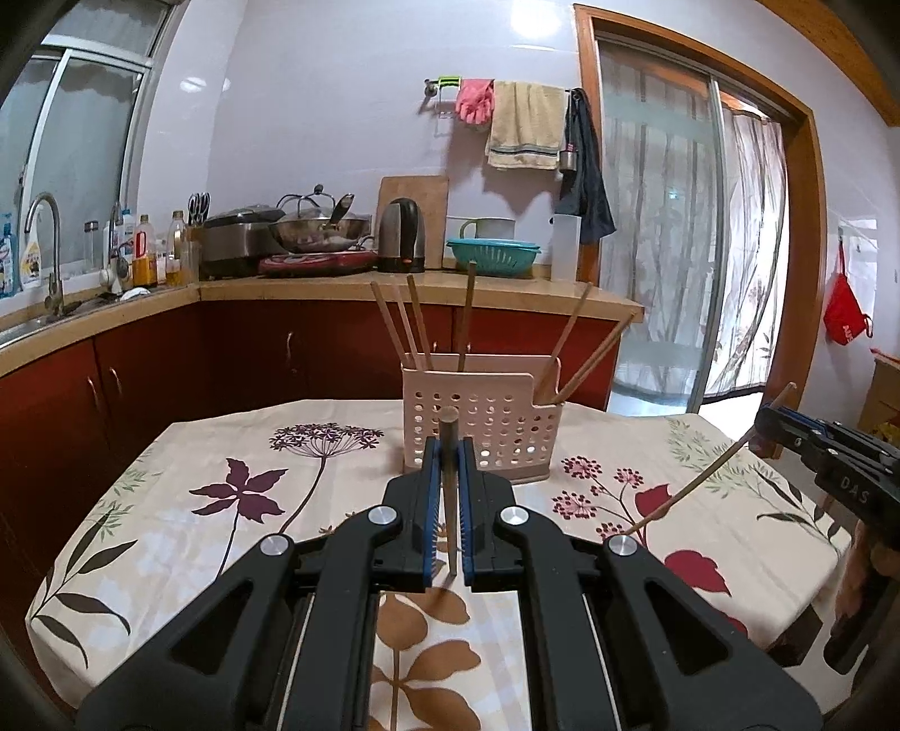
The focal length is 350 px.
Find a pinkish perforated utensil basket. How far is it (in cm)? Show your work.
Pixel: (513, 432)
Opposite edges: (403, 416), (559, 419)
Apparent size = sqrt((559 - 403)^2 + (419 - 416)^2) = 156 px
Actual size ≈ 17.6 cm
Depth = focal length * actual size / apparent size = 350 * 17.6 / 156 = 39.5 cm
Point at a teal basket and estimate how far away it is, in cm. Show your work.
Pixel: (495, 257)
Opposite edges: (453, 254), (533, 260)
Apparent size = sqrt((533 - 453)^2 + (260 - 254)^2) = 80 px
Actual size ≈ 24.1 cm
Depth = focal length * actual size / apparent size = 350 * 24.1 / 80 = 105.4 cm
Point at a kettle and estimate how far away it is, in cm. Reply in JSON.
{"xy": [401, 229], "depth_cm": 94.5}
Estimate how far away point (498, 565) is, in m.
0.066
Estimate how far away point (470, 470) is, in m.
0.100
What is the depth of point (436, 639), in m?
0.201
